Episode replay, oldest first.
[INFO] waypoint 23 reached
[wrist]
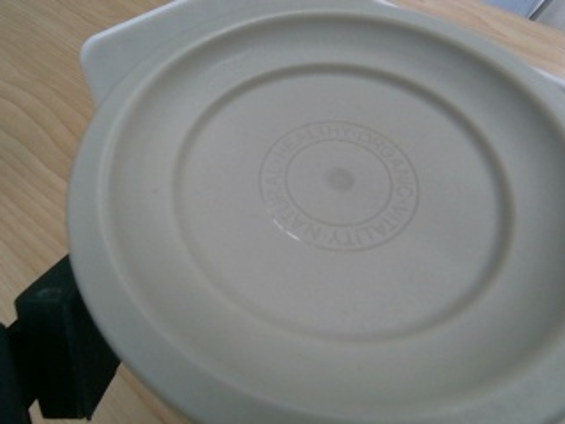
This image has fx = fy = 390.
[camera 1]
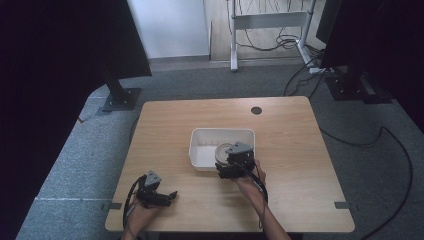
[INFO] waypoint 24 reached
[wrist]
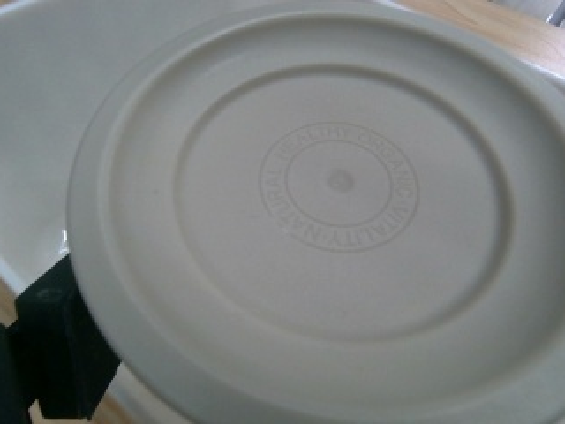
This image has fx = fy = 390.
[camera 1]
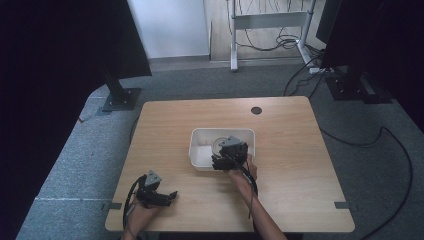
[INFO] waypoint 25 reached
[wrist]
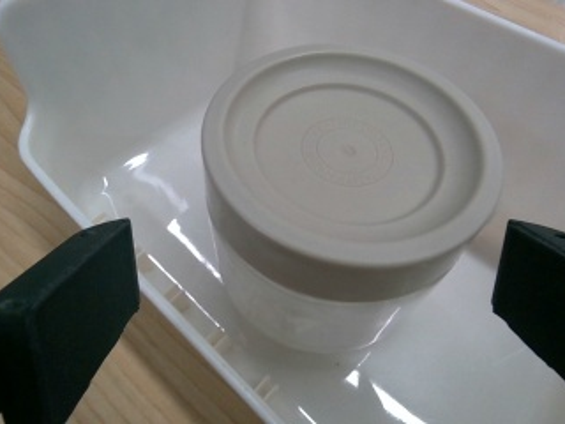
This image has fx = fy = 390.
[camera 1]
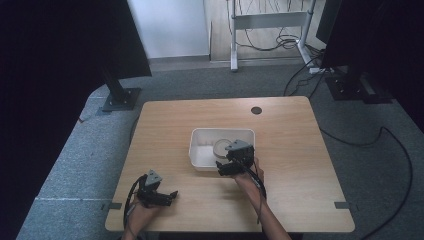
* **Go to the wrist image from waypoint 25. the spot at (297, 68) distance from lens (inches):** 4.7
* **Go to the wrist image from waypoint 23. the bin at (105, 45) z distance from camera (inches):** 6.2
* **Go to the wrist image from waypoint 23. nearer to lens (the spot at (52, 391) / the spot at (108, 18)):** spot at (52, 391)
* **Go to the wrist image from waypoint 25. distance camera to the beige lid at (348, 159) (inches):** 4.1
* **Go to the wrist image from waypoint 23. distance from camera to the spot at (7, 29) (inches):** 12.7
